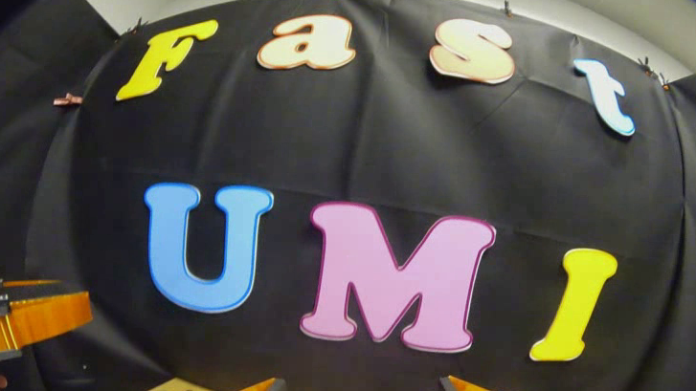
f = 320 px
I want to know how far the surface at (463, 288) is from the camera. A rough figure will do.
0.52 m

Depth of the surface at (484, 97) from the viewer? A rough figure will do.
0.57 m

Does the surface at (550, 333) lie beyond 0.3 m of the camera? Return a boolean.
true

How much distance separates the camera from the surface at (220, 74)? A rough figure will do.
0.65 m

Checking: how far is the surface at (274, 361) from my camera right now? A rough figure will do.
0.57 m

